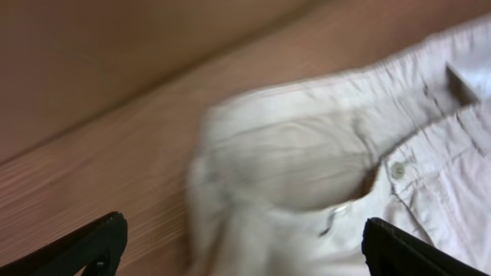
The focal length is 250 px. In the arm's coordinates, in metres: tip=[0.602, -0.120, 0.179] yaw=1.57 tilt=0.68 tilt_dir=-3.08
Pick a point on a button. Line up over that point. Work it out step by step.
Button: pixel (397, 169)
Going straight down, the gripper lands at: (253, 207)
Error right in the picture ≈ 0.156 m
Error up in the picture ≈ 0.041 m
Picture right, in the arm's axes = (cos(yaw), sin(yaw)) = (cos(1.57), sin(1.57)) = (0.001, 1.000)
Picture up, in the arm's axes = (-sin(yaw), cos(yaw)) = (-1.000, 0.001)
Move = error right × picture right + error up × picture up = 0.156 × (0.001, 1.000) + 0.041 × (-1.000, 0.001) = (-0.041, 0.156) m
Goal = tip + move = (0.602, -0.120) + (-0.041, 0.156) = (0.561, 0.036) m
Distance to move = √((-0.041)² + 0.156²) = 0.161 m
Already lined up (within 0.02 m)? 0.161 ≥ 0.02, so no
